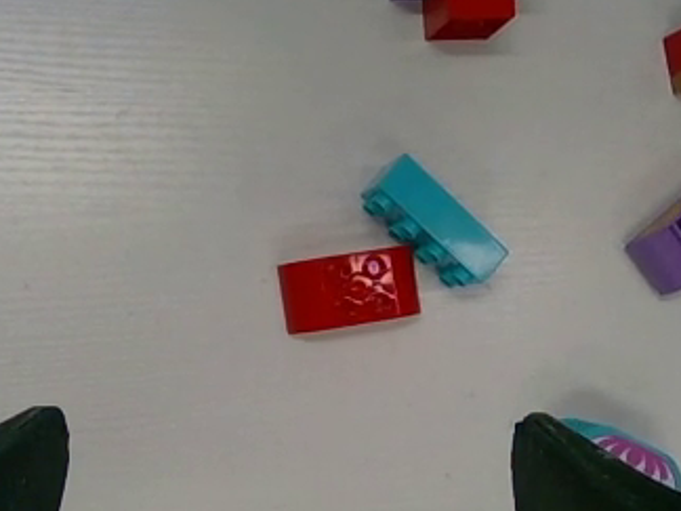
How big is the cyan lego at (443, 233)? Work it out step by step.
Actual size ≈ 6.4 cm
Edge pixels: (379, 175), (489, 276)
Size in the image = √((489 − 379)² + (276 − 175)²) = 149 px
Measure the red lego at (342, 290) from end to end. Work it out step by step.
Actual size ≈ 5.9 cm
Edge pixels: (282, 301), (414, 279)
Size in the image = √((414 − 282)² + (301 − 279)²) = 134 px
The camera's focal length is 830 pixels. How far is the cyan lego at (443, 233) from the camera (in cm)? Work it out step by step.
Distance from the camera = focal length × actual size / size in the image = 830 × 6.4 / 149 = 35.7 cm
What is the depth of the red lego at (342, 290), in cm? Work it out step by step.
Distance from the camera = focal length × actual size / size in the image = 830 × 5.9 / 134 = 36.5 cm
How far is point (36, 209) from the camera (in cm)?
34.8
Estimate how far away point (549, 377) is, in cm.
39.5
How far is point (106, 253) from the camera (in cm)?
35.4
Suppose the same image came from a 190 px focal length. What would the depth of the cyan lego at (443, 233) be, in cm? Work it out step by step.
Distance from the camera = focal length × actual size / size in the image = 190 × 6.4 / 149 = 8.2 cm
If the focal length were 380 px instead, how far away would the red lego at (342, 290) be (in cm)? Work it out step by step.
Distance from the camera = focal length × actual size / size in the image = 380 × 5.9 / 134 = 16.7 cm
